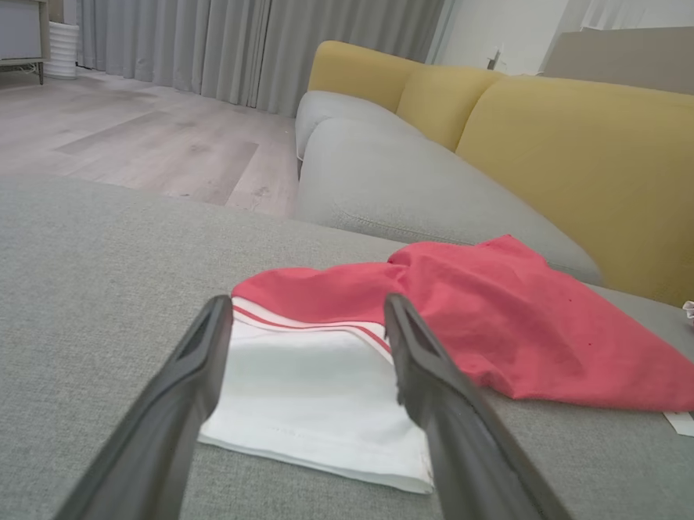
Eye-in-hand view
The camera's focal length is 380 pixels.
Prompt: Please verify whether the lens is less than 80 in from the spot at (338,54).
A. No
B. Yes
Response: A

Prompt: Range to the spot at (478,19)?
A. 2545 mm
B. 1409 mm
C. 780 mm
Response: A

